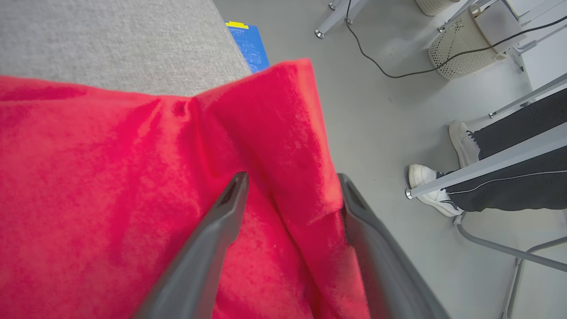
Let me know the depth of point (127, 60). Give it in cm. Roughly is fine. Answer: 13
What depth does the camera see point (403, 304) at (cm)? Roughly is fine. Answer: 5
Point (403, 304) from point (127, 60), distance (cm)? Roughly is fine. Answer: 17
